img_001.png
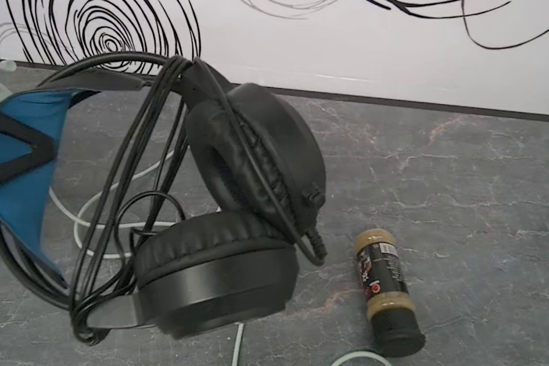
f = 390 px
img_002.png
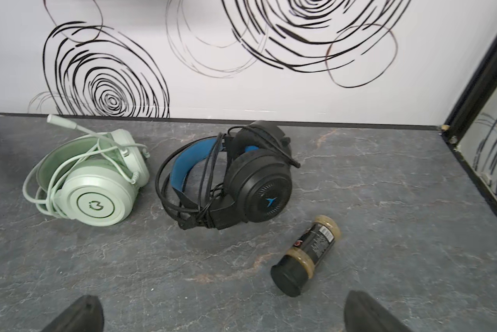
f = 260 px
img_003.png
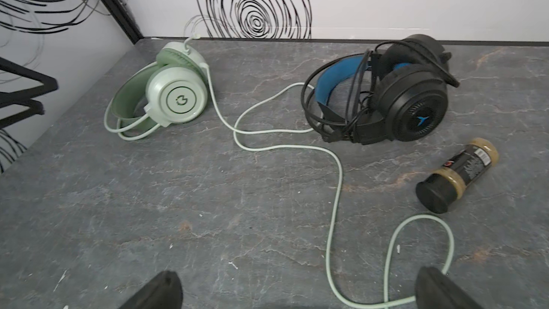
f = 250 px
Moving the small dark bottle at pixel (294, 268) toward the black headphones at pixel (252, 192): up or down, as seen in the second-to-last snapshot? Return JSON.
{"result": "up"}
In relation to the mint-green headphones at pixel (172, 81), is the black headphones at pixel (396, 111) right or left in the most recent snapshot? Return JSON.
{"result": "right"}
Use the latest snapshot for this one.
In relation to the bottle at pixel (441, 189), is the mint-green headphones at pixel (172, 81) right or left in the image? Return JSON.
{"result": "left"}
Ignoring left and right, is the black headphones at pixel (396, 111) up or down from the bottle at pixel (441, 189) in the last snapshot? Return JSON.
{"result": "up"}
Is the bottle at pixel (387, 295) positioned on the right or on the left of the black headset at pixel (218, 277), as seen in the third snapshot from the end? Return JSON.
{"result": "right"}
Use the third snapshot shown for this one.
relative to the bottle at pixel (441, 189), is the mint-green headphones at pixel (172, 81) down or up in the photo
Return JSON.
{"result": "up"}
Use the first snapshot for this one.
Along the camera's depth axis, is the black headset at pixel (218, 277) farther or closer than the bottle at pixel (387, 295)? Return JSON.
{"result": "closer"}
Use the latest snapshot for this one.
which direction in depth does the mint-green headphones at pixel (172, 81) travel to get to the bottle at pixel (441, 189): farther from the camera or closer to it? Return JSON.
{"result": "closer"}
